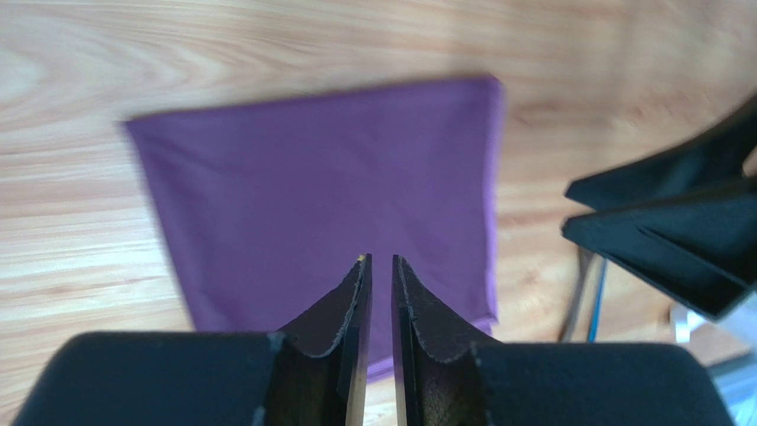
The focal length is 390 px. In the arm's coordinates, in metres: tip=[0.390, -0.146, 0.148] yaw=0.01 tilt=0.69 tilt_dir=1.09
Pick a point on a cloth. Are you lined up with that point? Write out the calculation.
Cloth: at (298, 184)
Spot straight below the gripper: (313, 193)
Offset right in the picture ≈ -0.010 m
Offset up in the picture ≈ 0.007 m
Picture right, in the arm's axes = (cos(yaw), sin(yaw)) = (cos(0.01), sin(0.01)) = (1.000, 0.010)
Picture up, in the arm's axes = (-sin(yaw), cos(yaw)) = (-0.010, 1.000)
Move = offset right × picture right + offset up × picture up = -0.010 × (1.000, 0.010) + 0.007 × (-0.010, 1.000) = (-0.010, 0.007) m
Target = tip + move = (0.390, -0.146) + (-0.010, 0.007) = (0.380, -0.139) m
Distance to move = √((-0.010)² + 0.007²) = 0.012 m
Lined up (within 0.02 m)? 0.012 < 0.02, so yes
